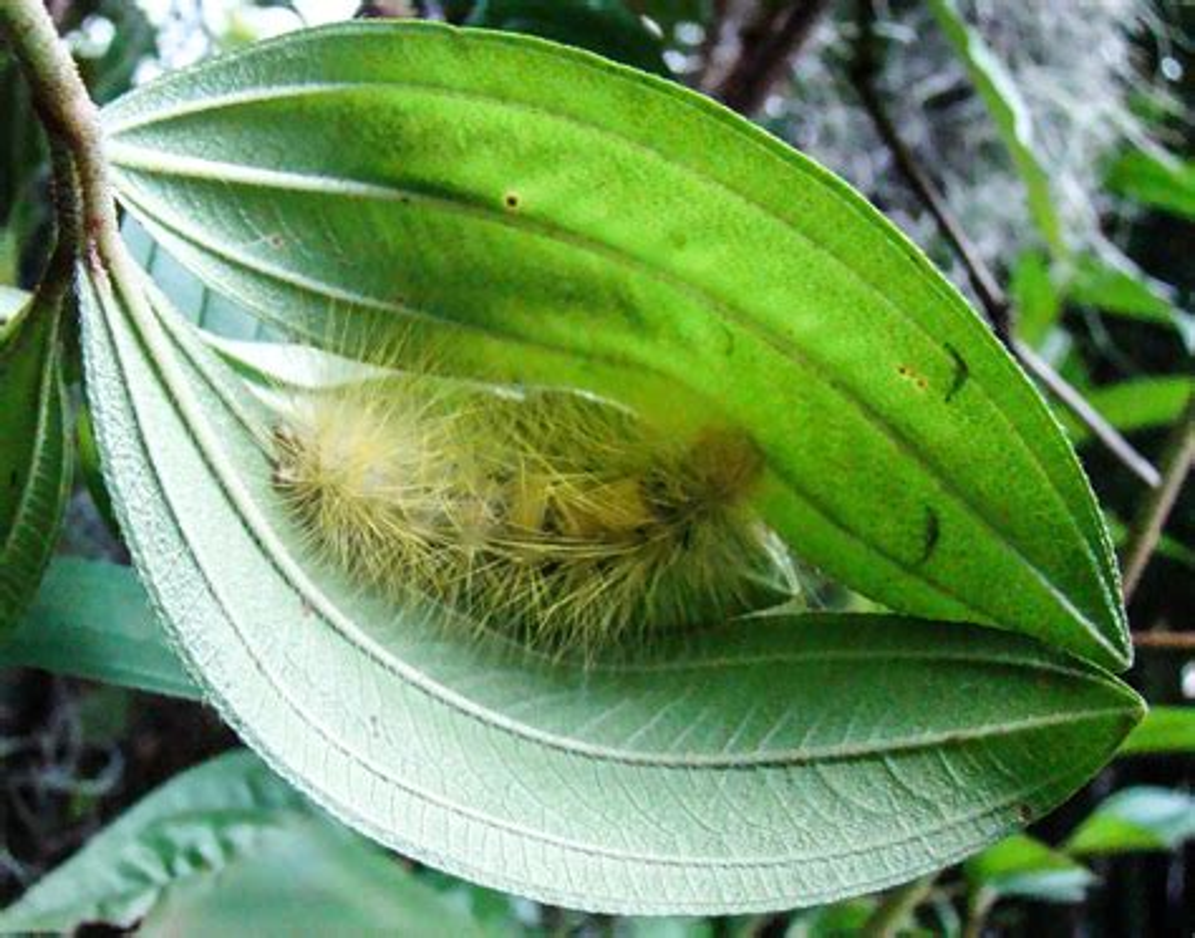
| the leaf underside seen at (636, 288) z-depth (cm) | 18.7 |
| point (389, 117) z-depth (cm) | 18.3 |
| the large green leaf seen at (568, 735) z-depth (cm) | 18.6 |
